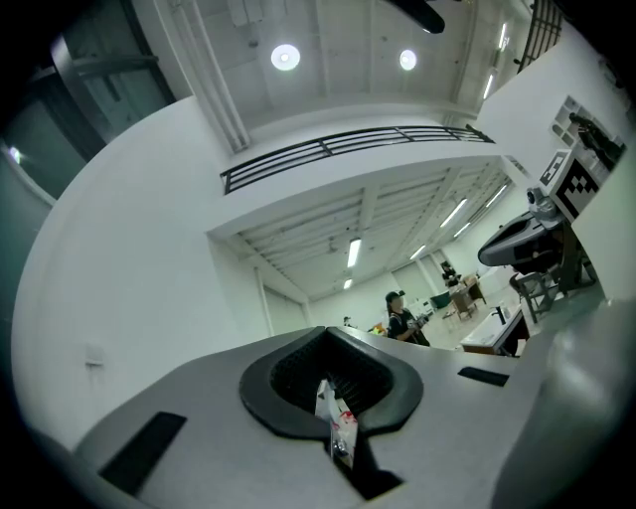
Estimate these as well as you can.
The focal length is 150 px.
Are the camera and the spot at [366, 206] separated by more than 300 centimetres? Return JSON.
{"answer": false}

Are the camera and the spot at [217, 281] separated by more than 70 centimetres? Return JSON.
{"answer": true}

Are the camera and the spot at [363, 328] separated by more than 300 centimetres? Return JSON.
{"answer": true}

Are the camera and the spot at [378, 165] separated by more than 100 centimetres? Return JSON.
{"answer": true}

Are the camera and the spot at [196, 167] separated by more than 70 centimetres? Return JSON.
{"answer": true}

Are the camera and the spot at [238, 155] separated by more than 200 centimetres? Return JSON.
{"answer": true}

